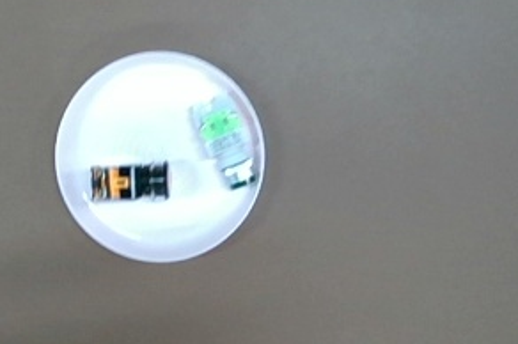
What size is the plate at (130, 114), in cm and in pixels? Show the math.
Actual span ≈ 18.5 cm
Edge pixels: (159, 52), (159, 261)
Apparent span = 261 - 52 = 209 px
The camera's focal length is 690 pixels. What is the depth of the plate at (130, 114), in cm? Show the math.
Distance = focal length × actual span / apparent span = 690 × 18.5 / 209 = 61.1 cm
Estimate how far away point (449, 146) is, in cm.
60.8
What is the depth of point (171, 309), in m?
0.630
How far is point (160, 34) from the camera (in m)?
0.612
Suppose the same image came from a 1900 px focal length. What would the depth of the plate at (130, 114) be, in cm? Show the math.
Distance = focal length × actual span / apparent span = 1900 × 18.5 / 209 = 168.2 cm
